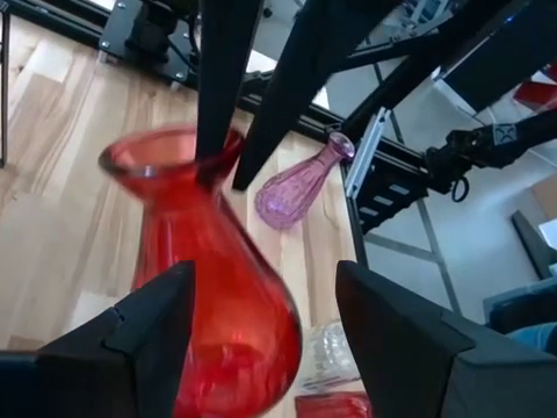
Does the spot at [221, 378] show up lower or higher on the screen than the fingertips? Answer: lower
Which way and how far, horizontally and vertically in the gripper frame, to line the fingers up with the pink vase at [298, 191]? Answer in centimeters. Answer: 6.8 centimeters to the right / 8.4 centimeters down
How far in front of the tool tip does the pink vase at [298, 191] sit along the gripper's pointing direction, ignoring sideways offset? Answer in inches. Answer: 14.5 inches
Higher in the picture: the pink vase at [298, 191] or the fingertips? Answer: the pink vase at [298, 191]
